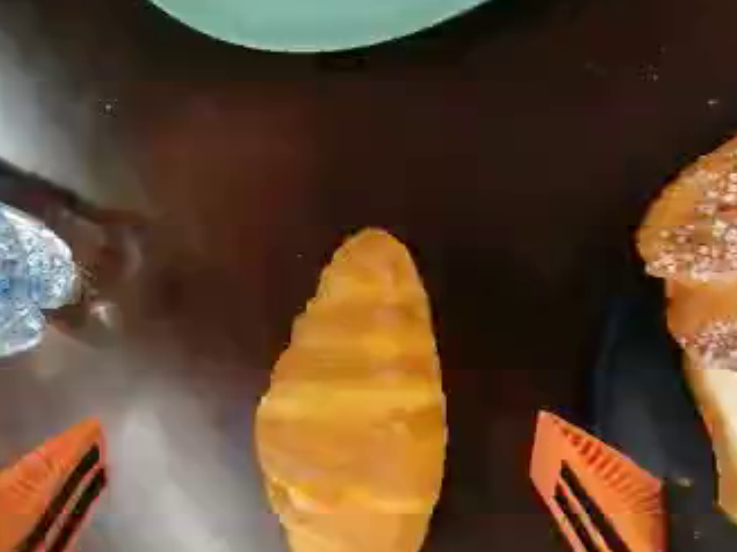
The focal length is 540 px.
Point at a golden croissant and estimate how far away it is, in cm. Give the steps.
Pixel: (350, 411)
Opposite edges: (255, 430), (445, 430)
Apparent size = 445 - 255 = 190 px
Physical size ~ 6.3 cm
Depth = focal length * physical size / apparent size = 540 * 6.3 / 190 = 17.9 cm
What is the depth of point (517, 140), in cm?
18.0
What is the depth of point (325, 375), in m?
0.172
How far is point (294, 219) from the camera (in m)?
0.211
